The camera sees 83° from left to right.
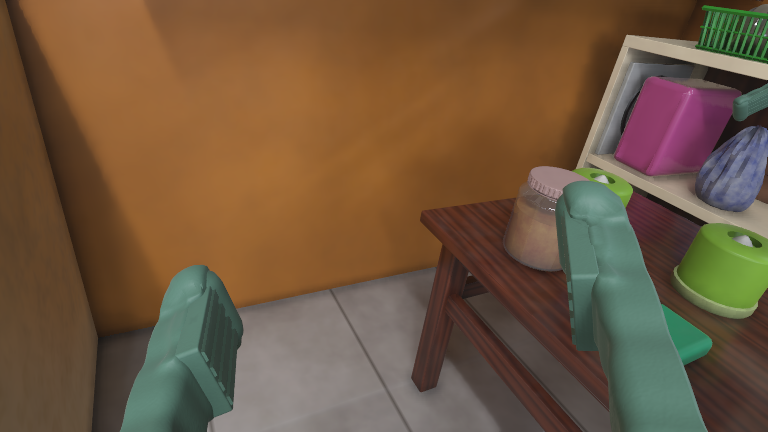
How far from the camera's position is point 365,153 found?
1.18m

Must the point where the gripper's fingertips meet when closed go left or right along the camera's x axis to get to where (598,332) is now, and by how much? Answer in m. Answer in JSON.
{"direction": "right", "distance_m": 0.043}

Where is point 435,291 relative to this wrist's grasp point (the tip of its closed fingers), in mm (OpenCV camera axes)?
(112, 150, 815)

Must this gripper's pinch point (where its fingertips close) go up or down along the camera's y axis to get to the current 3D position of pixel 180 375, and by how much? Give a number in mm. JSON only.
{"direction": "down", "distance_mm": 22}

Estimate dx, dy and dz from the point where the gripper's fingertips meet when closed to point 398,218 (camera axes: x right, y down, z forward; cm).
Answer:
(4.4, -0.7, 121.5)

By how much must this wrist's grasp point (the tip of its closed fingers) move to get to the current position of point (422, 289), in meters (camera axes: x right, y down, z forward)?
(0.126, 0.227, 1.292)

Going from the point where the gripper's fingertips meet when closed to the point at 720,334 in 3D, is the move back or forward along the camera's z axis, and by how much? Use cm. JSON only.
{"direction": "forward", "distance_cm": 52.7}

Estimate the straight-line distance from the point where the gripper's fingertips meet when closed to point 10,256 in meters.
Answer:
0.67

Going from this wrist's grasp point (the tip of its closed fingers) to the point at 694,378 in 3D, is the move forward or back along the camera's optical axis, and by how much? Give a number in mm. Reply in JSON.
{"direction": "forward", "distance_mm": 440}

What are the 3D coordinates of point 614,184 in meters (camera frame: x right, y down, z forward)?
(0.442, -0.060, 0.832)

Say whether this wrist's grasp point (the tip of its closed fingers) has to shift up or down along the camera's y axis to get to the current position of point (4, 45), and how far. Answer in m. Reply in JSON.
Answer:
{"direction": "up", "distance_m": 0.281}

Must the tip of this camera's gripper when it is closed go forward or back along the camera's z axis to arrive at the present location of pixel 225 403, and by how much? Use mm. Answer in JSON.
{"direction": "back", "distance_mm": 26}

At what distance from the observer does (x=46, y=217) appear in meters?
0.78

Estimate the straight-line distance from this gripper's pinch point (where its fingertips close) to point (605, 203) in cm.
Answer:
6.3

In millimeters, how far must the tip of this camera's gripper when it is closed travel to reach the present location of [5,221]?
672

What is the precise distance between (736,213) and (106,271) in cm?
154.8

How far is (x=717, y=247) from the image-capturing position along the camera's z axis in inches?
26.81

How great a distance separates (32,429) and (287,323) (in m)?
0.68

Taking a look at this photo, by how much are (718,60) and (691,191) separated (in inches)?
13.63

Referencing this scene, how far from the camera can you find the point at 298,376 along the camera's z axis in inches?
42.17
